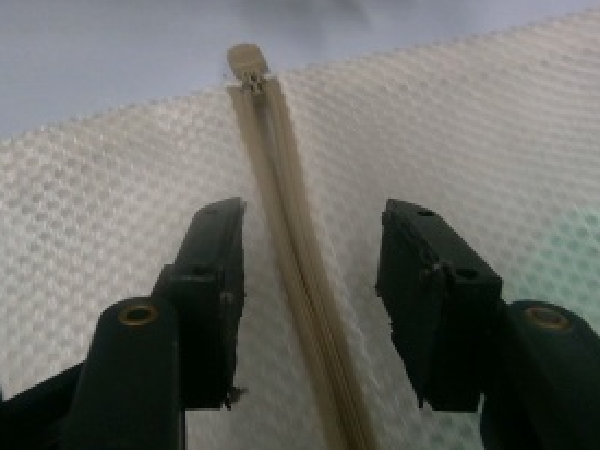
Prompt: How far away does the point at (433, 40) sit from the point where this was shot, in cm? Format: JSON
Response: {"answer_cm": 16.1}

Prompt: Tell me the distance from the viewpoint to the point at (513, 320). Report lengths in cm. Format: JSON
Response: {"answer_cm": 6.7}

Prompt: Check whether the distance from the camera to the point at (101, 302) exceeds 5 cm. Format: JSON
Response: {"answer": true}

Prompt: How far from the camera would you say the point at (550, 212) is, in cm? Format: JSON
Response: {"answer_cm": 13.8}

